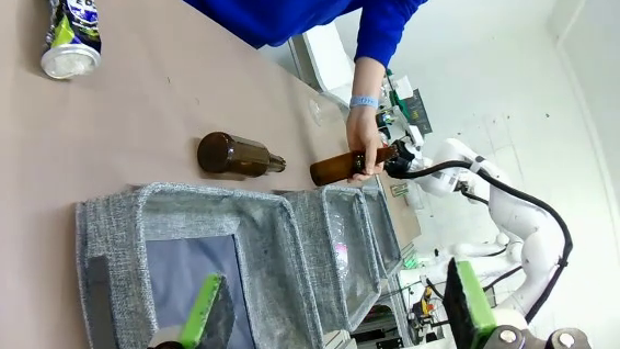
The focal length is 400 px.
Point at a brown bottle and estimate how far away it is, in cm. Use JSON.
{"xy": [221, 153], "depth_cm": 49.1}
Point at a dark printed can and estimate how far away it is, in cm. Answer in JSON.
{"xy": [73, 43], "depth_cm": 30.1}
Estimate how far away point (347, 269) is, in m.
0.77
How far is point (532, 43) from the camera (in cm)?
298.9
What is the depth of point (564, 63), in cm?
281.8
